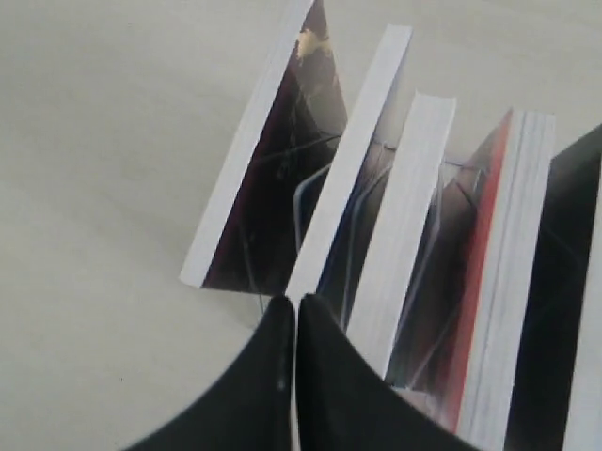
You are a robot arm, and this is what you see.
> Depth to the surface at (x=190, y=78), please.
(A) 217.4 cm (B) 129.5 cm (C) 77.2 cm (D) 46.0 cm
D
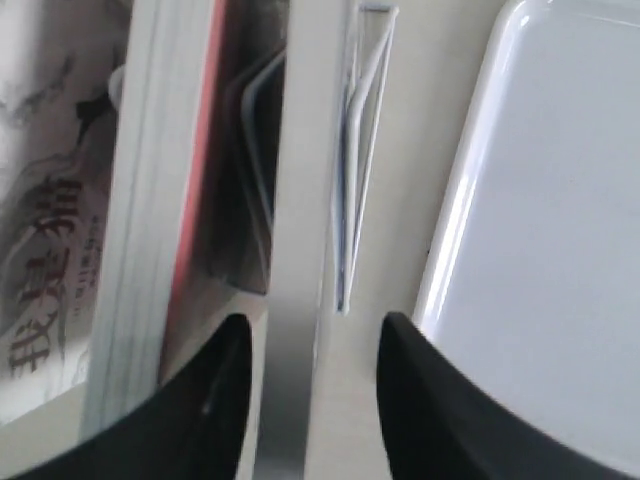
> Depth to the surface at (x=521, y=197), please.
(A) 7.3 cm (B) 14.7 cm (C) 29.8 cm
C
